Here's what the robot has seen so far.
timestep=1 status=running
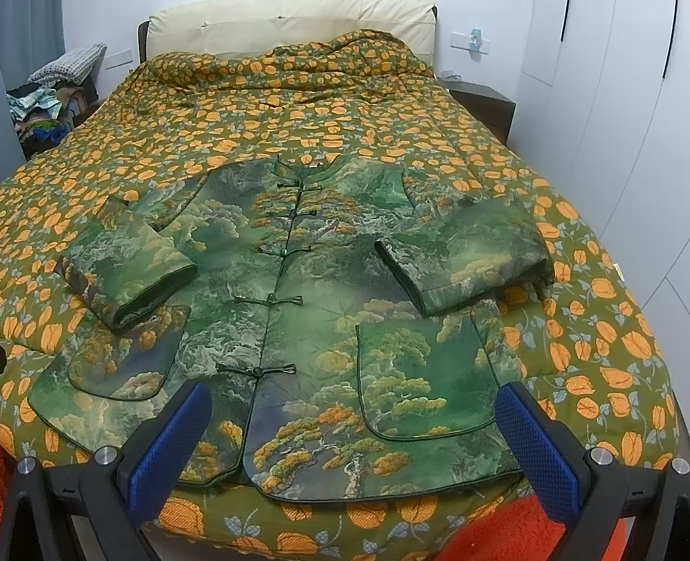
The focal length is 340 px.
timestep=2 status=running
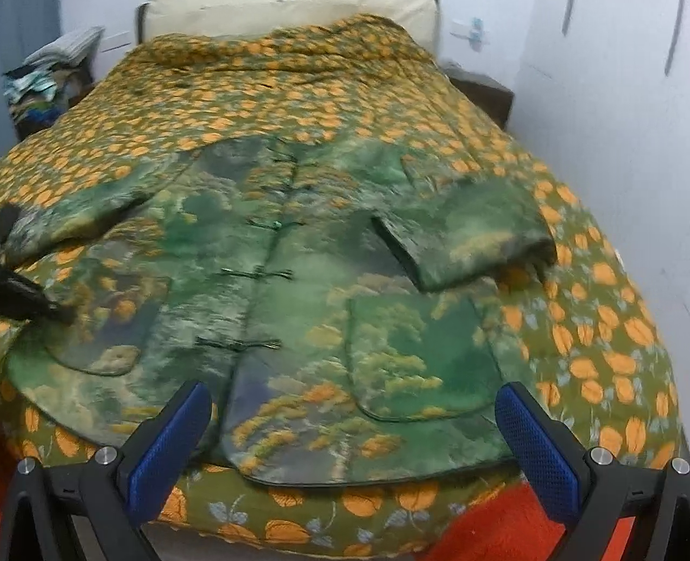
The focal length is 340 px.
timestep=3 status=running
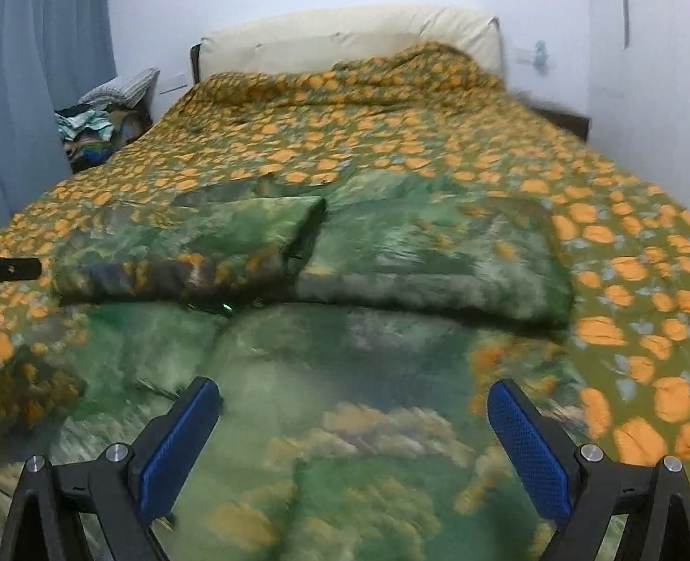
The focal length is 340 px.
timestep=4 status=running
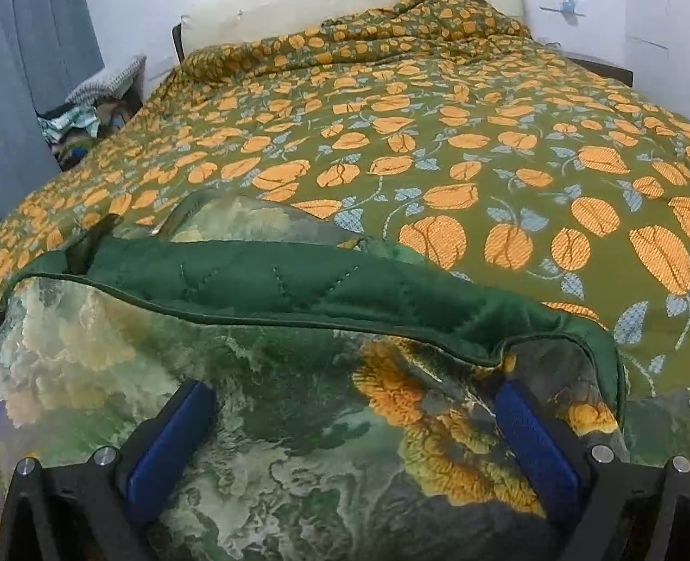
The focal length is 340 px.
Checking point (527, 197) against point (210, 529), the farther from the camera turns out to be point (527, 197).
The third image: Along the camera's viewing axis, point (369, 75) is 1.2 m out.
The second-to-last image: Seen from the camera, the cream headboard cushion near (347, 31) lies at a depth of 1.3 m.
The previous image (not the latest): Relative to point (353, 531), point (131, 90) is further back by 1.4 m.
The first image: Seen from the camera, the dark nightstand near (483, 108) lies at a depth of 1.5 m.
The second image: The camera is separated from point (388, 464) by 0.2 m.
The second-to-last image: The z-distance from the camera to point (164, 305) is 0.3 m.
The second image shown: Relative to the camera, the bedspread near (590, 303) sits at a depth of 0.4 m.
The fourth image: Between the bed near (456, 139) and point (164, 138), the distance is 0.6 m.
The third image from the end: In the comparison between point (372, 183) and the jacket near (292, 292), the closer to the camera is the jacket near (292, 292).
